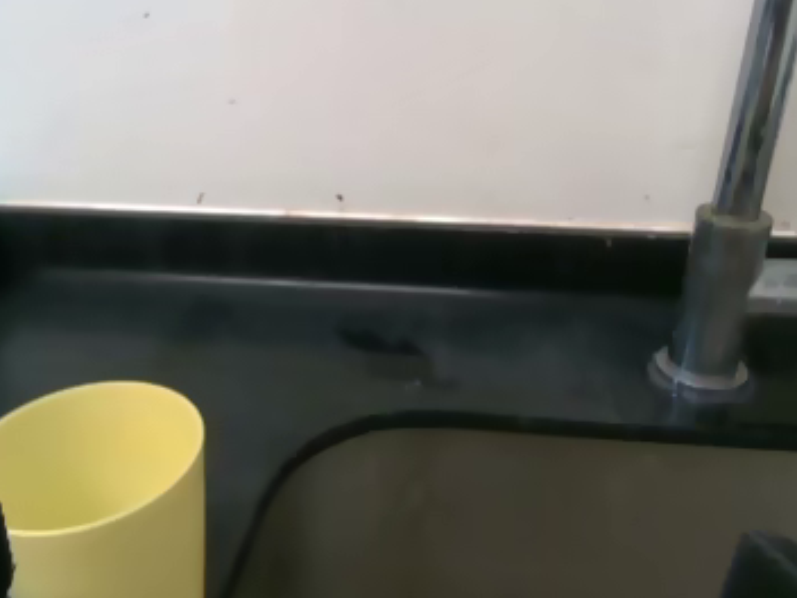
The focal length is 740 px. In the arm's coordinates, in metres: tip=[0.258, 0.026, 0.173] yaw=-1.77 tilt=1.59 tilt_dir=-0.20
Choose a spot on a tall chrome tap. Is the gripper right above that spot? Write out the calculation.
Tall chrome tap: at (752, 127)
Where the gripper would land: below the image
Gap right in the image ~ 0.178 m
Gap up in the image ~ 0.283 m
Image right, in the arm's axes = (cos(yaw), sin(yaw)) = (cos(-1.77), sin(-1.77)) = (-0.198, -0.980)
Image up, in the arm's axes = (-sin(yaw), cos(yaw)) = (0.980, -0.198)
Move = gap right * image right + gap up * image up = 0.178 * (-0.198, -0.980) + 0.283 * (0.980, -0.198) = (0.242, -0.230) m
Target = tip + move = (0.258, 0.026) + (0.242, -0.230) = (0.500, -0.204) m
Length of the move = sqrt(0.242**2 + (-0.230)**2) = 0.334 m
Lined up (within 0.02 m)? 0.334 >= 0.02, so no
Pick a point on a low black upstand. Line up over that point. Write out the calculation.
Low black upstand: at (322, 238)
Where the gripper would land: below the image
Gap right in the image ~ -0.044 m
Gap up in the image ~ 0.397 m
Image right, in the arm's axes = (cos(yaw), sin(yaw)) = (cos(-1.77), sin(-1.77)) = (-0.198, -0.980)
Image up, in the arm's axes = (-sin(yaw), cos(yaw)) = (0.980, -0.198)
Move = gap right * image right + gap up * image up = -0.044 * (-0.198, -0.980) + 0.397 * (0.980, -0.198) = (0.398, -0.035) m
Target = tip + move = (0.258, 0.026) + (0.398, -0.035) = (0.656, -0.009) m
Length of the move = sqrt(0.398**2 + (-0.035)**2) = 0.400 m
Lined up already (within 0.02 m)? 0.400 >= 0.02, so no
